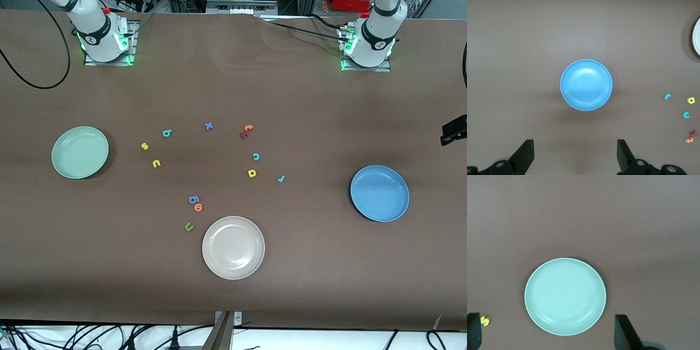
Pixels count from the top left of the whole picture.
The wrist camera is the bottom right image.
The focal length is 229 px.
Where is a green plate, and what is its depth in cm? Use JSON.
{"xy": [565, 296], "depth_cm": 57.2}
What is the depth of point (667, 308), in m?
0.576
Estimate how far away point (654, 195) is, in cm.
54.2
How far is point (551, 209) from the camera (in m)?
0.548
